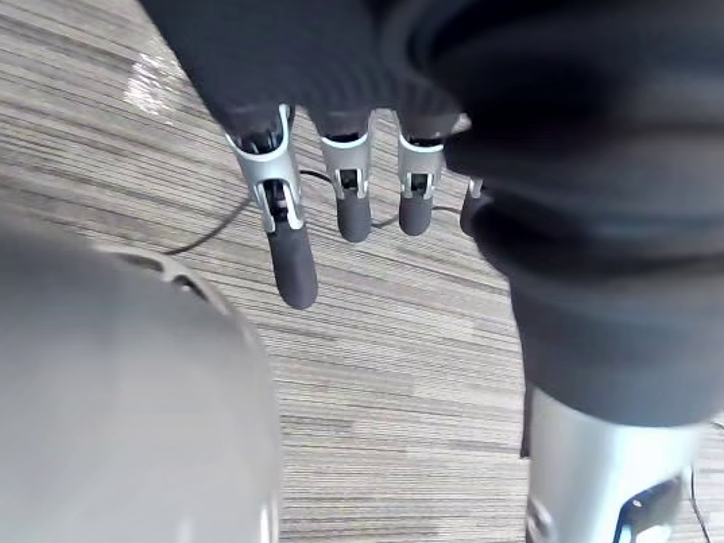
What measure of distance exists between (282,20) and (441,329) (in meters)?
0.621

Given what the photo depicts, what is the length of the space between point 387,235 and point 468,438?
0.367 metres

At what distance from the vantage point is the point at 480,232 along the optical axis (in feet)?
0.249

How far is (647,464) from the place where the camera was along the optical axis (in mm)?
64

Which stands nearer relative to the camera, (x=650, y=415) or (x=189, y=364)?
(x=650, y=415)

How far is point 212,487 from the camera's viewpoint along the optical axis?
0.502 ft

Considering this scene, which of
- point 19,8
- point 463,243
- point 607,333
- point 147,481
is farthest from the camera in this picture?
point 463,243

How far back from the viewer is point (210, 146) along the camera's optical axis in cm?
54.2

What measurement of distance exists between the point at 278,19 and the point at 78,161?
527mm

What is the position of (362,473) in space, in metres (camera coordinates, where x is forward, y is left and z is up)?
(0.595, -0.001, -0.299)

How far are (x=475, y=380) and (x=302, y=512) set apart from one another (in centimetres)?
33.1

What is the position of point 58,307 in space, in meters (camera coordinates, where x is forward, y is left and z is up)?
(0.143, 0.098, -0.012)

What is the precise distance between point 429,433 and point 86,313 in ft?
1.919

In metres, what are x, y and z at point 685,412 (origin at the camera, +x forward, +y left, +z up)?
(0.061, -0.053, -0.023)

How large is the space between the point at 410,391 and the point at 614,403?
595 millimetres

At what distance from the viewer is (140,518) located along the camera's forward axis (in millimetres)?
124

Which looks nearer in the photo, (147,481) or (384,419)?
(147,481)

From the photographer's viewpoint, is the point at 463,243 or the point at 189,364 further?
the point at 463,243

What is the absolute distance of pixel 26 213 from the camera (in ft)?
1.552

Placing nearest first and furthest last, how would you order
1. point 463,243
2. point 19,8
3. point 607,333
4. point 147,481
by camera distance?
1. point 607,333
2. point 147,481
3. point 19,8
4. point 463,243

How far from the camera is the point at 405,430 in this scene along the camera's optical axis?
0.624 metres

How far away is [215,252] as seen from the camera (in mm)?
535

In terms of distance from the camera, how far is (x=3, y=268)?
147 millimetres
